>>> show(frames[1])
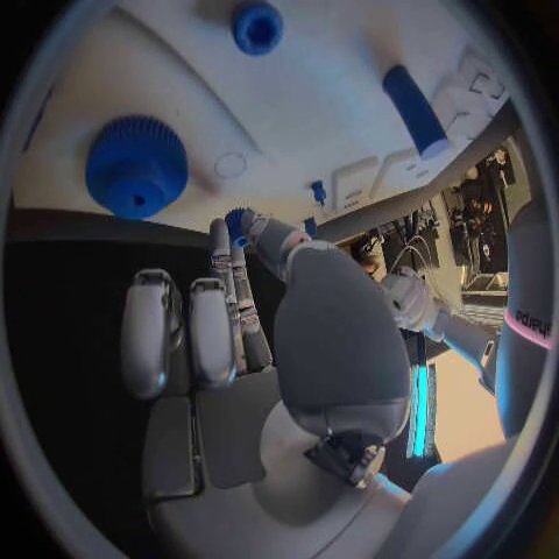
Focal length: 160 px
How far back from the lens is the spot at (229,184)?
12.1 centimetres
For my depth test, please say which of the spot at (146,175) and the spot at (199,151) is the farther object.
the spot at (199,151)
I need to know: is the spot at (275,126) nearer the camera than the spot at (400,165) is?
yes
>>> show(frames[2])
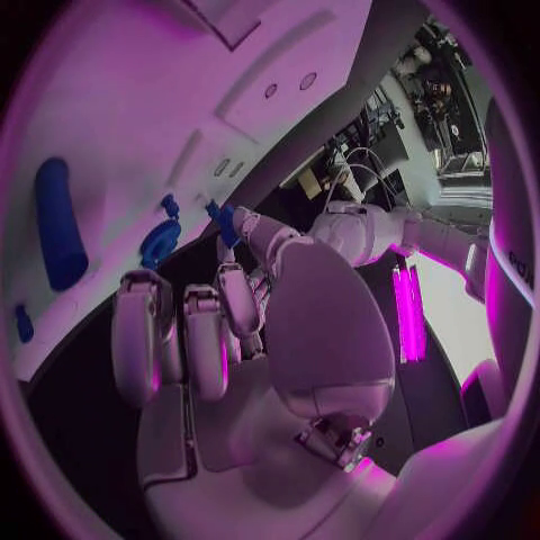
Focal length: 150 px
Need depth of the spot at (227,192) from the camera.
26.1 centimetres
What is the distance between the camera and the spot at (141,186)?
8.6 centimetres
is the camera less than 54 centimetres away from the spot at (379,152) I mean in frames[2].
no
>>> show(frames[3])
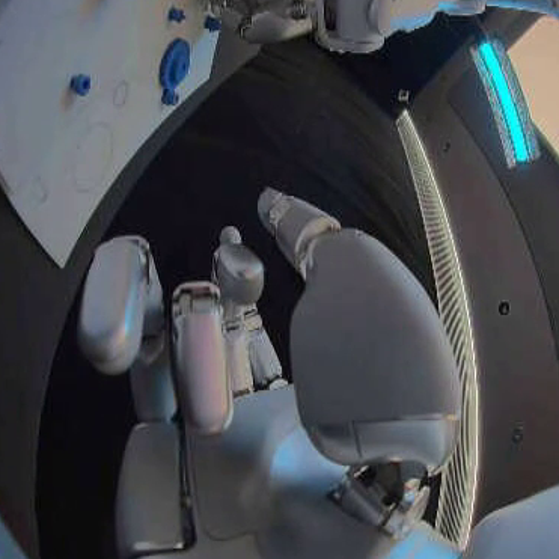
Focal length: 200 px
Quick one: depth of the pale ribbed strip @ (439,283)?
116.6 centimetres
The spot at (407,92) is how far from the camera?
188.2 centimetres
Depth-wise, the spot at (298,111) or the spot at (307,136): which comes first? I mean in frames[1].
the spot at (298,111)
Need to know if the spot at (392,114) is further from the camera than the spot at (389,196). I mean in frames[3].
yes
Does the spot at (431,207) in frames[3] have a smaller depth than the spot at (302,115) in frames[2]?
no
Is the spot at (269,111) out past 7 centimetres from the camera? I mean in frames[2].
yes
